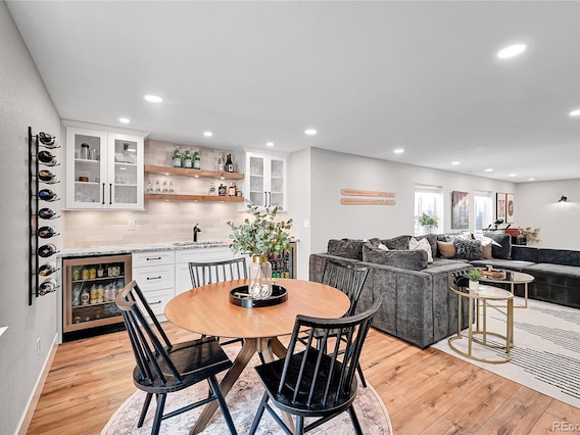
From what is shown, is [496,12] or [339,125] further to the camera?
[339,125]

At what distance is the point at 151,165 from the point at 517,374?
14.9ft

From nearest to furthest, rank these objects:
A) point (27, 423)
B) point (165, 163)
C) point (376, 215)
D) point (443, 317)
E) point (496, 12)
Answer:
point (496, 12), point (27, 423), point (443, 317), point (165, 163), point (376, 215)

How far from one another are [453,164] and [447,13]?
518 centimetres

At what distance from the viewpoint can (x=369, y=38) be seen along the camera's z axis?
5.78 feet

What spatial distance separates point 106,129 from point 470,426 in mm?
4435

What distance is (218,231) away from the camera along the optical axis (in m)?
4.67

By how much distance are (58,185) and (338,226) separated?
3.72m

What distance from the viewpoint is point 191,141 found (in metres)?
4.25

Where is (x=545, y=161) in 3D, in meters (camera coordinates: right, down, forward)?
(5.03, -1.09, 5.68)

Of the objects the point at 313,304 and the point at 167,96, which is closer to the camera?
the point at 313,304

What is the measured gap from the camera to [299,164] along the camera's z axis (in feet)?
15.6

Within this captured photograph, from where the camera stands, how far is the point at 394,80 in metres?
2.31

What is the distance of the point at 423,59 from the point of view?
2.00m

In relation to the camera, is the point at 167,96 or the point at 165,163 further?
the point at 165,163

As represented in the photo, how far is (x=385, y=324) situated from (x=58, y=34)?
3.65 m

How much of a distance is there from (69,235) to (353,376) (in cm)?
368

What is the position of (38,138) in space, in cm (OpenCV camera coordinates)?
(-176, -55, 205)

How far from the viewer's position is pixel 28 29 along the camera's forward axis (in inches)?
67.1

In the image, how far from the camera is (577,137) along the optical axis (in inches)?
156

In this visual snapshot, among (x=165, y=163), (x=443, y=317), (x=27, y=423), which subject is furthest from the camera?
(x=165, y=163)

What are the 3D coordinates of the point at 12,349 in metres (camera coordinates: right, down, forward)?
(-1.54, 0.73, 1.62)

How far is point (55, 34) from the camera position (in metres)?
1.75
